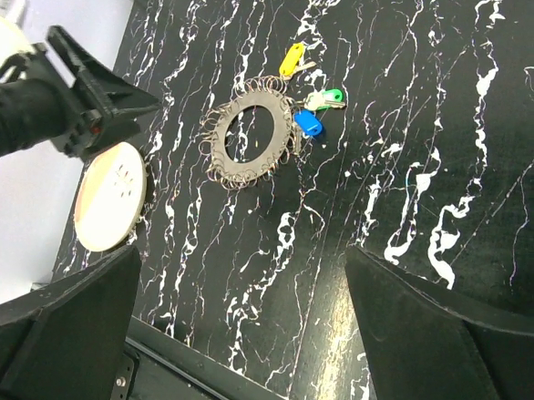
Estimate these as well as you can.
Which has less clearance from the photo's bottom edge, the blue key @ (310, 124) or the yellow key @ (293, 56)?
Answer: the blue key
From the camera's view, does the blue key @ (310, 124) add to the count of things on the gripper's right side?
Answer: yes
